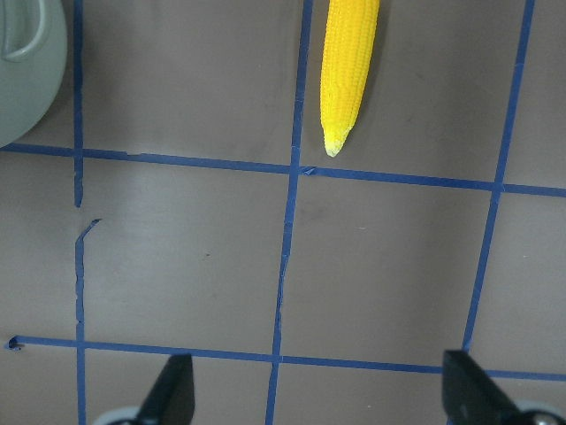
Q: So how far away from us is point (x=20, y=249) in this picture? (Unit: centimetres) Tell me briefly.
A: Point (x=20, y=249) lies at roughly 48.4 centimetres from the camera.
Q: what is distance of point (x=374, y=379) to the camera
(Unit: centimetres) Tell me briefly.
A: Along the camera's viewing axis, point (x=374, y=379) is 52.3 centimetres out.
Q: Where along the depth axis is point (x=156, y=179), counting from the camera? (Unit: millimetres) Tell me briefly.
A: The camera is separated from point (x=156, y=179) by 467 millimetres.
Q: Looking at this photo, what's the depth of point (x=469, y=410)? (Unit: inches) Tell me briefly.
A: Point (x=469, y=410) sits 4.9 inches from the camera.
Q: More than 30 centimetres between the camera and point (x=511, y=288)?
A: yes
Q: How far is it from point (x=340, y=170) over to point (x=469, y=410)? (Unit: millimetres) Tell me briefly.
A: The estimated distance from point (x=469, y=410) to point (x=340, y=170) is 358 millimetres.
